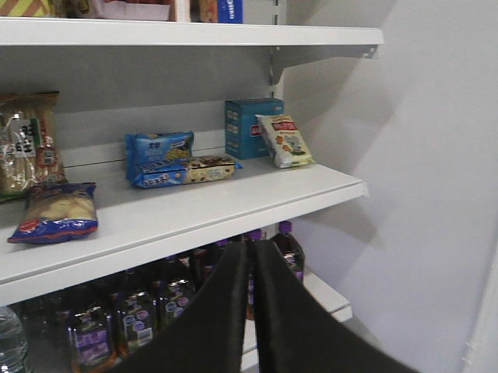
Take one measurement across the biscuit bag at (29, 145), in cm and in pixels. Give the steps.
Actual span ~ 16.7 cm
Edge pixels: (27, 95), (32, 185)
Span in the image = sqrt((32 - 27)**2 + (185 - 95)**2) = 90 px
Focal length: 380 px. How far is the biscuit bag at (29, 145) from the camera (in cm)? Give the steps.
Depth = focal length * actual span / span in the image = 380 * 16.7 / 90 = 70.5 cm
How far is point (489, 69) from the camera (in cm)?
74.6
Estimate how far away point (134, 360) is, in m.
0.06
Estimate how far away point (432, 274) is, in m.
0.94
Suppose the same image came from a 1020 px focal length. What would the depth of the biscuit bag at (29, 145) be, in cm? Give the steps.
Depth = focal length * actual span / span in the image = 1020 * 16.7 / 90 = 189.3 cm
